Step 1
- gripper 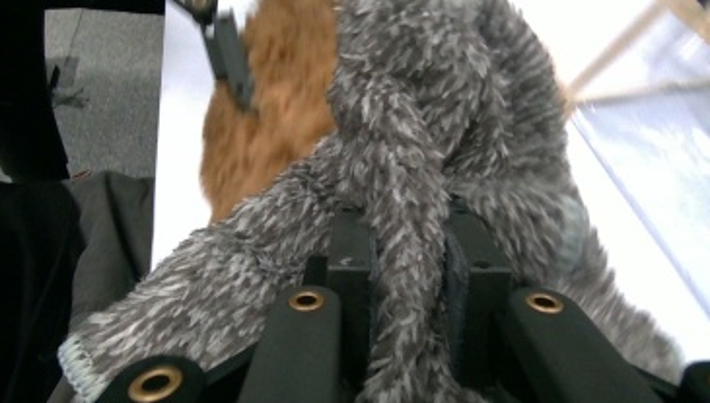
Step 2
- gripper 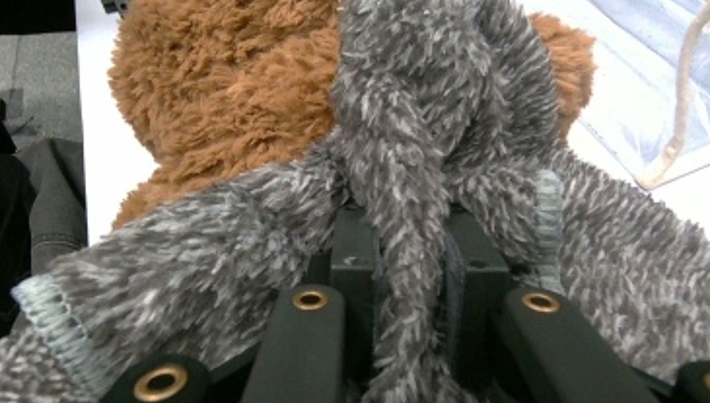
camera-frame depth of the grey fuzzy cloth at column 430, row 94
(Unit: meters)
About 0.095m from the camera.
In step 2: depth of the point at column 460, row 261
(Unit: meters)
Roughly 0.076m.
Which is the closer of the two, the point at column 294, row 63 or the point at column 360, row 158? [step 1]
Closer: the point at column 360, row 158
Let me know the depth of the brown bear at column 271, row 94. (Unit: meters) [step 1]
About 0.165m.
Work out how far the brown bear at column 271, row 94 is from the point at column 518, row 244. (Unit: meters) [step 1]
~0.111m
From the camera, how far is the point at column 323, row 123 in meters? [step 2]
Approximately 0.141m.
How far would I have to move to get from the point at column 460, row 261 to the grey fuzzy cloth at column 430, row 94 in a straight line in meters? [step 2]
roughly 0.040m
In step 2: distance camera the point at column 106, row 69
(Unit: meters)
It's 0.311m away.
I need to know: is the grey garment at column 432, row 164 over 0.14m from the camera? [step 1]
no
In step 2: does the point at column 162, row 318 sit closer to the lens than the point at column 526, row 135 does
yes
